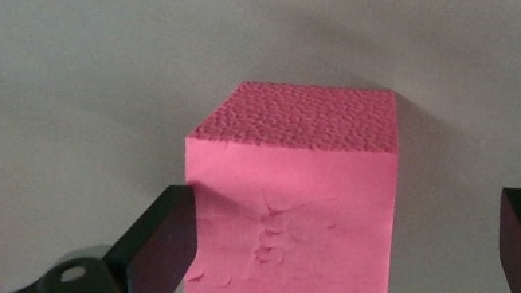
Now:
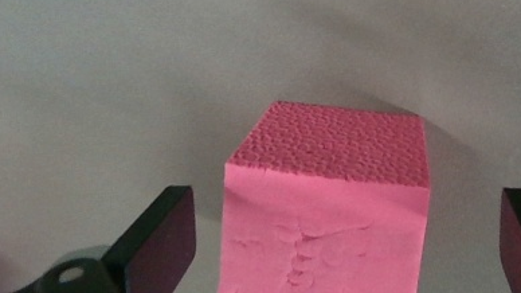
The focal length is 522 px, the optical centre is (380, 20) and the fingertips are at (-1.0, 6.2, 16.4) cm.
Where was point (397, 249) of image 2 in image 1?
[367, 219]
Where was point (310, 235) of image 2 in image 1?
[277, 209]
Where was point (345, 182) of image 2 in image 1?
[310, 151]
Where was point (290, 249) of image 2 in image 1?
[257, 224]
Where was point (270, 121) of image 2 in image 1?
[237, 99]
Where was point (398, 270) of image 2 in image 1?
[369, 242]
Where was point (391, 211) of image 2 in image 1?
[359, 180]
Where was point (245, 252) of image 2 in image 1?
[210, 229]
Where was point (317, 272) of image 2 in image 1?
[286, 247]
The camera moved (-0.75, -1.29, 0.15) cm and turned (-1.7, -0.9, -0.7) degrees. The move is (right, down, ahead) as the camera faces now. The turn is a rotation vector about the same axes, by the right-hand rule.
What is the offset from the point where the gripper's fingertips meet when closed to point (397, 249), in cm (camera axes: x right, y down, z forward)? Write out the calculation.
Same point in image 1: (367, 219)
Lens distortion: small
Corrected for the turn = (367, 219) rotated by (1.7, 0.9, 0.7) degrees = (373, 201)
Parallax in y = 201 - 249 = -48 px
Pixels from centre = 201 - 20 = 181 px
Depth = (focal length × move down - pixels from centre × move ahead) / parallax = (522 × (-1.29) - 181 × 0.15) / (-48) = (-673.38 - 27.15) / (-48) = -700.53 / (-48) = 14.6 cm
Right of the camera = (x - centre x) × depth / focal length = (397 - 380) × 14.6 / 522 = 0.5 cm
Down from the camera = (y - centre y) × depth / focal length = (249 - 20) × 14.6 / 522 = 6.4 cm
From the fingertips = (right, down, depth) - fingertips = (0.5, 6.4, 14.6) - (-1.0, 6.2, 16.4) = (1.5, 0.2, -1.8) cm
Would the fingertips close on that exact spot? yes
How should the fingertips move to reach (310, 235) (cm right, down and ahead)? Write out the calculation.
Same point in image 1: (277, 209)
Lens distortion: small
Corrected for the turn = (277, 209) rotated by (1.7, 0.9, 0.7) degrees = (284, 190)
Parallax in y = 190 - 235 = -45 px
Pixels from centre = 190 - 20 = 170 px
Depth = (focal length × move down - pixels from centre × move ahead) / parallax = (522 × (-1.29) - 170 × 0.15) / (-45) = (-673.38 - 25.5) / (-45) = -698.88 / (-45) = 15.5 cm
Right of the camera = (x - centre x) × depth / focal length = (310 - 380) × 15.5 / 522 = -2.1 cm
Down from the camera = (y - centre y) × depth / focal length = (235 - 20) × 15.5 / 522 = 6.4 cm
From the fingertips = (right, down, depth) - fingertips = (-2.1, 6.4, 15.5) - (-1.0, 6.2, 16.4) = (-1.1, 0.2, -0.9) cm
Would the fingertips close on that exact spot? yes
